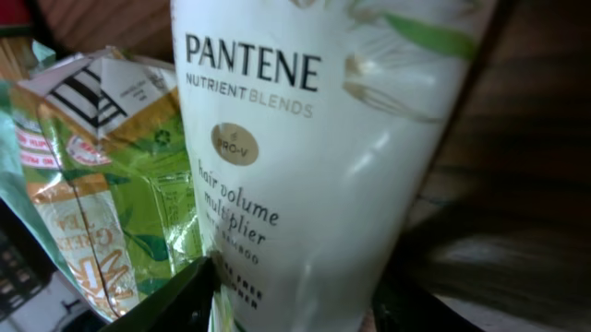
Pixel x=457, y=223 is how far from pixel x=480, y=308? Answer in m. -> Approximately 0.028m.
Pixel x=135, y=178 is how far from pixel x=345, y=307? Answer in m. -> Approximately 0.076m.
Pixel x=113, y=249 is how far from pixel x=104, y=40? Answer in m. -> Approximately 0.088m.
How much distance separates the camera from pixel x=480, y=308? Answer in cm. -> Approximately 8.2cm.
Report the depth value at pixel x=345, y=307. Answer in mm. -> Approximately 72mm.
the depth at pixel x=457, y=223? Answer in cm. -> Approximately 7.5cm.
